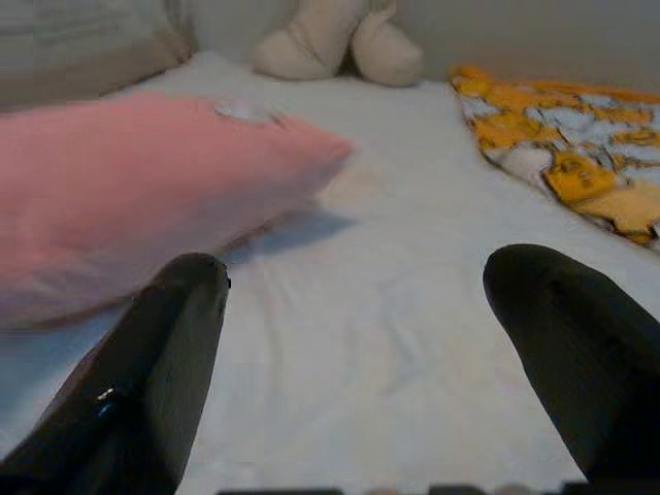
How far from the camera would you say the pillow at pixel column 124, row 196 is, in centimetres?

Roughly 31.9cm.

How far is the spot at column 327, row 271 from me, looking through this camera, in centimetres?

Roughly 43.0cm.

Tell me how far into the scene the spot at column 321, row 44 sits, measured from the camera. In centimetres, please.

Roughly 107.5cm.

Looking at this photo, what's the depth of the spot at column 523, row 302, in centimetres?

Roughly 8.9cm.

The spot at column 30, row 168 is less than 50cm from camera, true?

Yes.

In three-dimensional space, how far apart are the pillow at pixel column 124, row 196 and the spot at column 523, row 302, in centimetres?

Roughly 30.6cm.

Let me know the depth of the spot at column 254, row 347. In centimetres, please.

Roughly 34.3cm.

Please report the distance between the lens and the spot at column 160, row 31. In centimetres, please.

Roughly 106.6cm.

